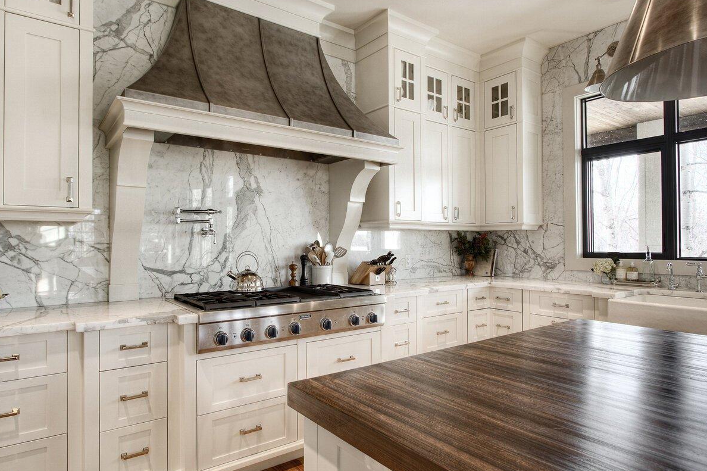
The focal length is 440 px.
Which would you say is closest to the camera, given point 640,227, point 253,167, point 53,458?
point 53,458

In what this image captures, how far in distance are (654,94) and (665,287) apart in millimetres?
2785

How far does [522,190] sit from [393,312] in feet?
5.73

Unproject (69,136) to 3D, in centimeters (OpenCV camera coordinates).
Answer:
(-142, -49, 210)

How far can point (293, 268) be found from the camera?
3.18 metres

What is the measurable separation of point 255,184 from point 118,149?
98 centimetres

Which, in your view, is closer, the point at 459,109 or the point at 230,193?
the point at 230,193

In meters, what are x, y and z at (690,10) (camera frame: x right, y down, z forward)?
(0.63, -0.42, 0.88)

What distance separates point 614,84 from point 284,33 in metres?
2.44

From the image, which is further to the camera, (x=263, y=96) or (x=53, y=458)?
(x=263, y=96)

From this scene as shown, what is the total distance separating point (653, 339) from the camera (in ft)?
4.95

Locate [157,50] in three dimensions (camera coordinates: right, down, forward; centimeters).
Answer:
(-125, -118, 272)

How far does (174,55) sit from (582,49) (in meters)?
3.38

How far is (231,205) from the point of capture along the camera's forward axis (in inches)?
117

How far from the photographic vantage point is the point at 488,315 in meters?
3.88

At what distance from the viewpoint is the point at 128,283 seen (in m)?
2.51

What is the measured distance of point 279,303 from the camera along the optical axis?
7.90 ft

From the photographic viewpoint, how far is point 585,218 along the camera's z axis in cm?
399

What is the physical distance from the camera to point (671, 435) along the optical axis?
0.77 metres

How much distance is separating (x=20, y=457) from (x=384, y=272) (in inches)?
101

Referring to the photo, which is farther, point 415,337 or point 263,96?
point 415,337

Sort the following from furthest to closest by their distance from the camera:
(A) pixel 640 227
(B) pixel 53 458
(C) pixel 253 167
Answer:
(A) pixel 640 227 → (C) pixel 253 167 → (B) pixel 53 458

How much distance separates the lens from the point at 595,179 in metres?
3.99
